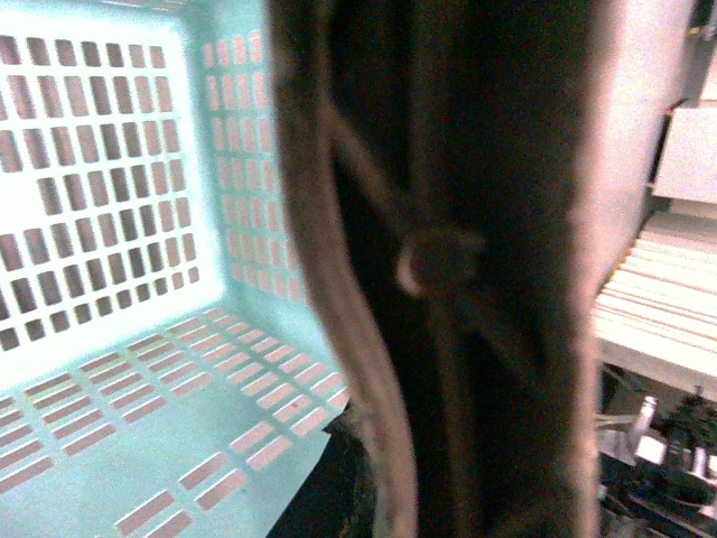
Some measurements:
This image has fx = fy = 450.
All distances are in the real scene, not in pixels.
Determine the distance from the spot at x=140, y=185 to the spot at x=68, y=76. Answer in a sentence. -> The Euclidean distance from the spot at x=140, y=185 to the spot at x=68, y=76 measures 3 inches.
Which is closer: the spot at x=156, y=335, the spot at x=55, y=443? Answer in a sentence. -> For the spot at x=156, y=335 versus the spot at x=55, y=443, closer to the camera is the spot at x=55, y=443.
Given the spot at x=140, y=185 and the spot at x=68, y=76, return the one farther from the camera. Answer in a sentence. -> In terms of distance to the camera, between the spot at x=140, y=185 and the spot at x=68, y=76 the larger belongs to the spot at x=140, y=185.
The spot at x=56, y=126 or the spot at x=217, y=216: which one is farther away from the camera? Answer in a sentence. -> Seen from the camera, of the spot at x=56, y=126 and the spot at x=217, y=216 the further one is the spot at x=217, y=216.
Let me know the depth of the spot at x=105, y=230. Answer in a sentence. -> Seen from the camera, the spot at x=105, y=230 lies at a depth of 11 inches.
